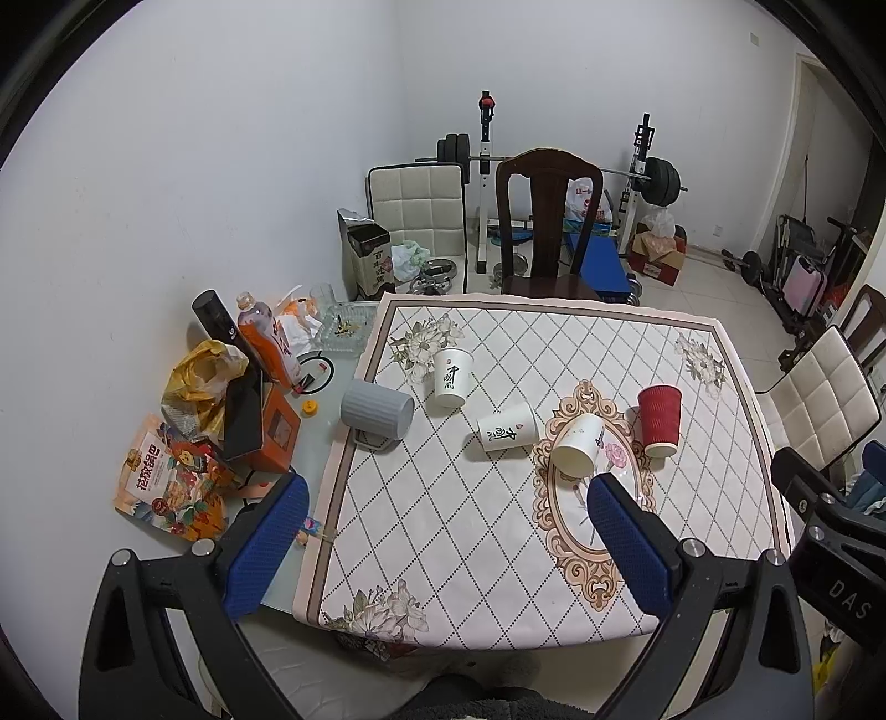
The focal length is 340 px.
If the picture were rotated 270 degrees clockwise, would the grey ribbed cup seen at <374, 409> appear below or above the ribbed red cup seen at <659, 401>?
below

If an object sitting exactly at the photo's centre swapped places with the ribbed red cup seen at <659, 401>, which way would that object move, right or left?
right

